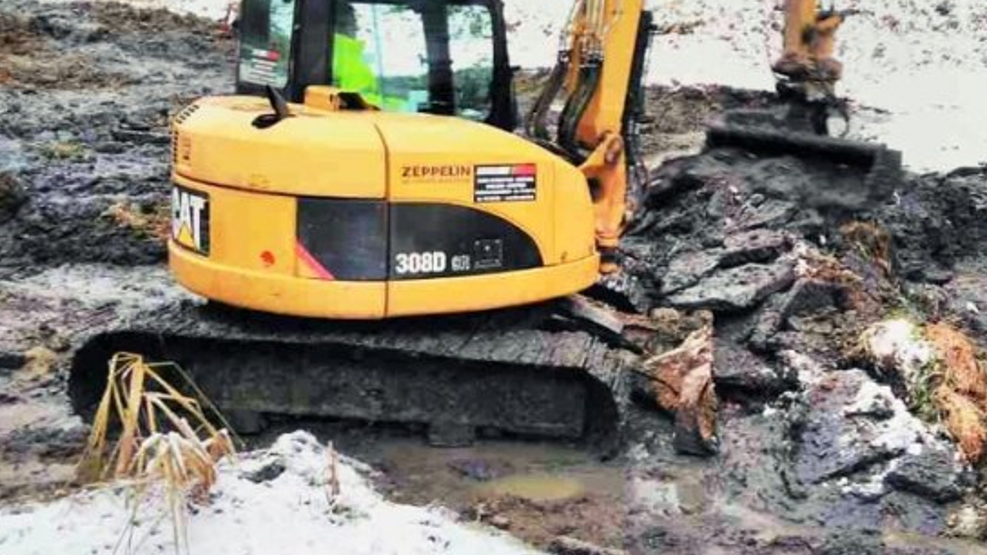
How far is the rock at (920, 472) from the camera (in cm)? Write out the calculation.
Opposite edges: (894, 461), (968, 485)
Real size ~ 34.3 cm
Size in the image = sqrt((968 - 894)**2 + (485 - 461)**2) = 78 px
Focal length ~ 1240 px
Distance from the camera = focal length * real size / size in the image = 1240 * 34.3 / 78 = 545.3 cm
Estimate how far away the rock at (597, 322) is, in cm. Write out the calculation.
Opposite edges: (563, 300), (624, 331)
Real size ~ 34.8 cm
Size in the image = sqrt((624 - 563)**2 + (331 - 300)**2) = 68 px
Distance from the camera = focal length * real size / size in the image = 1240 * 34.8 / 68 = 634.6 cm
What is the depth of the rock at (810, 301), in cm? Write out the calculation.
Opposite edges: (778, 317), (841, 292)
Real size ~ 38.5 cm
Size in the image = sqrt((841 - 778)**2 + (317 - 292)**2) = 68 px
Distance from the camera = focal length * real size / size in the image = 1240 * 38.5 / 68 = 702.1 cm
